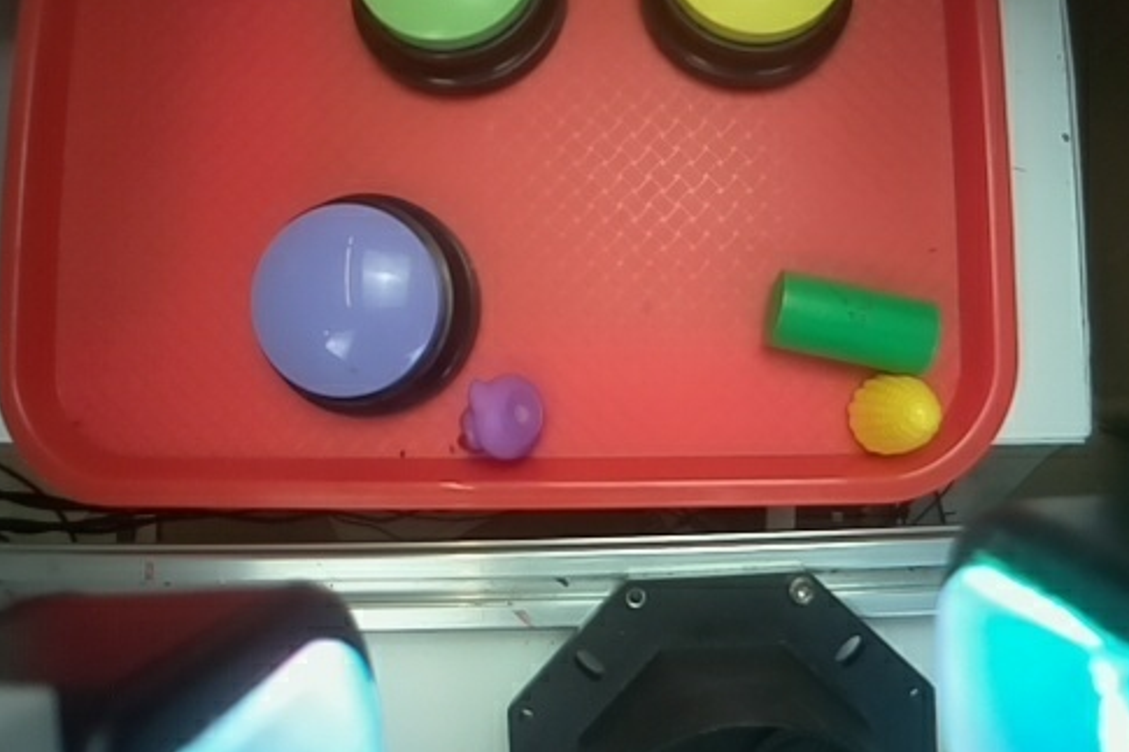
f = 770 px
Comparing the purple-blue button with the yellow corn-shaped toy @ (x=897, y=415), which is smaller in real life? The yellow corn-shaped toy.
Moving the yellow corn-shaped toy @ (x=897, y=415) toward the purple curved toy @ (x=503, y=415): is that a move to the left or to the right in this view? Left.
Is the purple curved toy @ (x=503, y=415) less broad than 67 mm? Reply YES or NO. YES.
